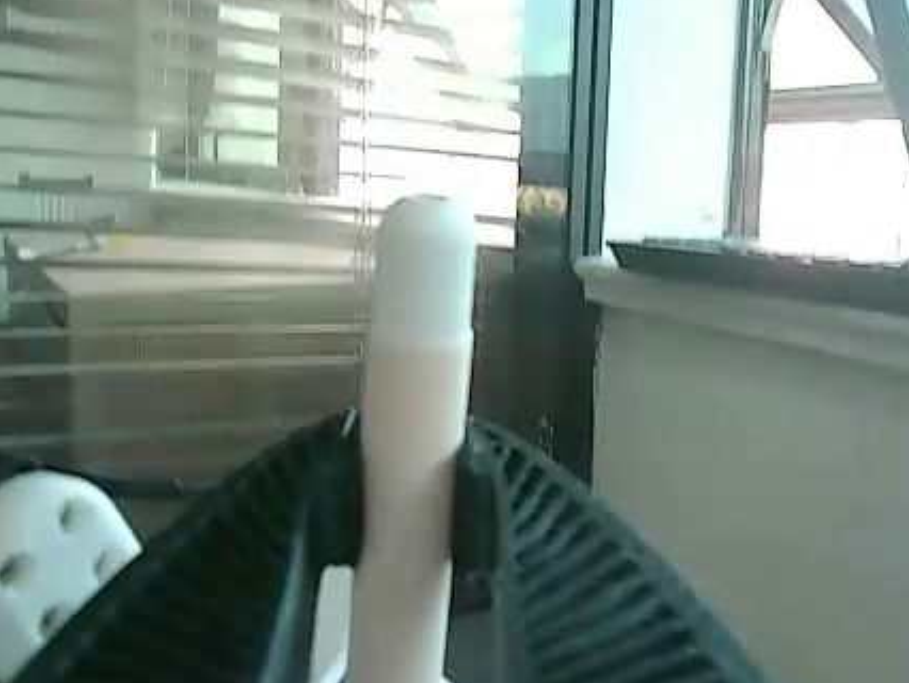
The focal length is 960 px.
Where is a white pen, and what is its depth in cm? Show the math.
Pixel: (412, 383)
Endpoints: (364, 480), (453, 485)
Span in pixels = √((453 − 364)² + (485 − 480)²) = 89 px
Real span ≈ 1.1 cm
Distance = focal length × real span / span in pixels = 960 × 1.1 / 89 = 11.9 cm
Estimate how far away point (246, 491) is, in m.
0.108
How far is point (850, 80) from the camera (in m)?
1.215
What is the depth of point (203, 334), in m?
0.658
